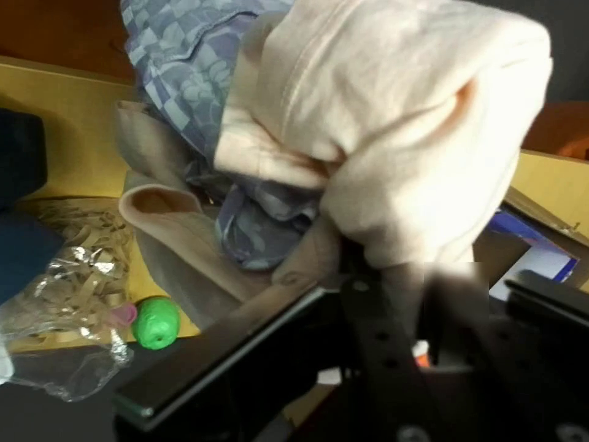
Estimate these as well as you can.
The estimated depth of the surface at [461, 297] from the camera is 12.0 cm.
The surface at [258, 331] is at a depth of 10.6 cm.
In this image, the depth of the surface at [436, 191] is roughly 12.5 cm.
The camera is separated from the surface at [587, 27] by 166.0 cm.
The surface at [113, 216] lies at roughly 56.2 cm from the camera.
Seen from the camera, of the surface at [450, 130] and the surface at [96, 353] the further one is the surface at [96, 353].
